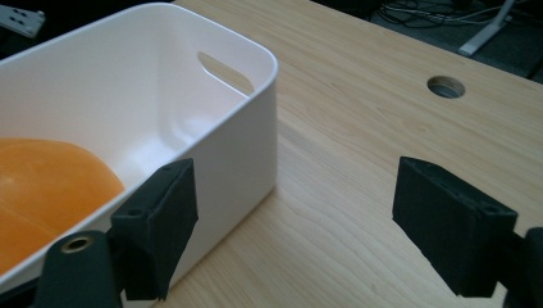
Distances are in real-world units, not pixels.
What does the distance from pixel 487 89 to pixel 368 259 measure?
0.312 metres

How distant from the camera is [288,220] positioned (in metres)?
0.284

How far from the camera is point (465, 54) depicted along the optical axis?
4.879 ft

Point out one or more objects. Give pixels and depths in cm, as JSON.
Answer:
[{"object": "toy", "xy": [44, 193], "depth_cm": 18.5}]

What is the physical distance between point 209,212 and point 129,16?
0.198 m

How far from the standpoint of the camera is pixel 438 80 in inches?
16.03

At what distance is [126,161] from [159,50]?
0.445 ft

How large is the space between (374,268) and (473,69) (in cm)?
34.9

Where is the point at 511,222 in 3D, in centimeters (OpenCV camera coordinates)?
(5.4, 1.6, 6.2)

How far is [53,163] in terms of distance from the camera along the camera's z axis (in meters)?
0.196

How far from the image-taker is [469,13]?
1.750 metres

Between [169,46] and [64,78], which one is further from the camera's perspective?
[169,46]

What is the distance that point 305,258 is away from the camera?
0.260 metres

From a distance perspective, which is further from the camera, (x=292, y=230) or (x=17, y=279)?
(x=292, y=230)

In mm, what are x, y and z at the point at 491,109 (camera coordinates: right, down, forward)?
(288, -58, 362)

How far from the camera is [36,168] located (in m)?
0.189

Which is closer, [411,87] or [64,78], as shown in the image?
[64,78]

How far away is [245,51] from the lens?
223 millimetres
